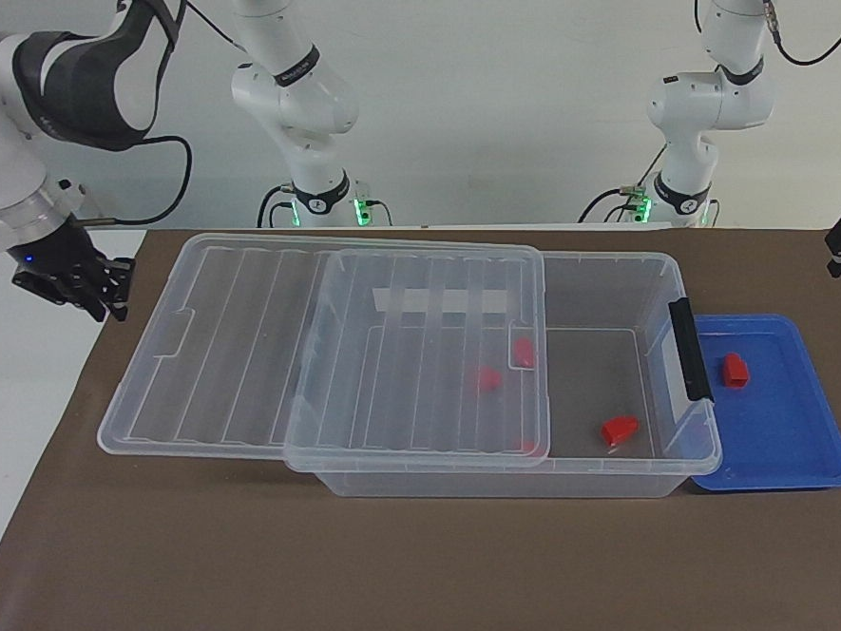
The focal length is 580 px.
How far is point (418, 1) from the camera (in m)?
1.45
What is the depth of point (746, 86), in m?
1.08
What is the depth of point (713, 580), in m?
0.84
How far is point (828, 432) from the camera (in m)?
0.96
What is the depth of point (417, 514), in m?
0.89
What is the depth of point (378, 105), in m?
1.69
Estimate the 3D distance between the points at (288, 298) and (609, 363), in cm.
55.4
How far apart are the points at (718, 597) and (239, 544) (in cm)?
69.6
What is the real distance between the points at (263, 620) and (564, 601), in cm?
41.6
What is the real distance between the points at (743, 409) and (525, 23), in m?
1.13
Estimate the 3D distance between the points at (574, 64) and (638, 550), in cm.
130.3
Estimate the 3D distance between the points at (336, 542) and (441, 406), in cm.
27.1
